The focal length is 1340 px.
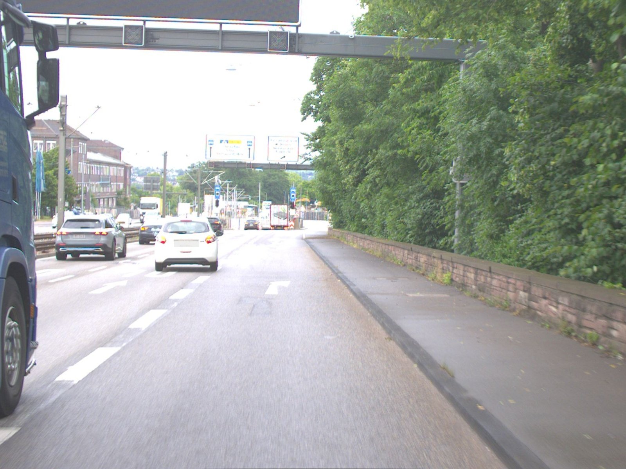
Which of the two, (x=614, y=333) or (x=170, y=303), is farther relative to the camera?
(x=170, y=303)

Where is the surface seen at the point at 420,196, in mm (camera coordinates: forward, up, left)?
(44650, 1279, -3557)

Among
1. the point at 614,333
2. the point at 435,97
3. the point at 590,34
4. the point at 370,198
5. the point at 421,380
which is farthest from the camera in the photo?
the point at 370,198

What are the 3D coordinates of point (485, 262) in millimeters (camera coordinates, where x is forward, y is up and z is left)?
(25608, -534, -3287)

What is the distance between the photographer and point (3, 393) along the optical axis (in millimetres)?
9532

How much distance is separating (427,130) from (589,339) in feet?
75.1

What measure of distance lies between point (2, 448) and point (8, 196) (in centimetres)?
196

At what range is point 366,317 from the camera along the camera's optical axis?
2046 cm

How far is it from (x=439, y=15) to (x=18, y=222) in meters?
10.8

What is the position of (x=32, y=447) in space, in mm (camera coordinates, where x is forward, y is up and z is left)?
(8823, -1397, 1849)

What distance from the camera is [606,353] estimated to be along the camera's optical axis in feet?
46.5

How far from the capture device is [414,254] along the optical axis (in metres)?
37.4

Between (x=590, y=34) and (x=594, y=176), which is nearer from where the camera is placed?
(x=594, y=176)

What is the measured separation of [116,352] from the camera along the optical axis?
14.8 meters

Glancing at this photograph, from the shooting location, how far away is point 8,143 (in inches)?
392

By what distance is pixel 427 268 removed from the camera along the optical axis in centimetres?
3399

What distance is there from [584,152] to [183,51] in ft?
51.2

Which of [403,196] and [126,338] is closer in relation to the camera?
[126,338]

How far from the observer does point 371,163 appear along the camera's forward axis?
56.3m

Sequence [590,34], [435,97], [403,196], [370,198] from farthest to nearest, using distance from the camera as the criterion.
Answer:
[370,198] > [403,196] > [435,97] > [590,34]

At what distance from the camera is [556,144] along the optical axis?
19548mm

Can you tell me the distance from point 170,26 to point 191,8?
2.12 ft

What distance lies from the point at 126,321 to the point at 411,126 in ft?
76.5
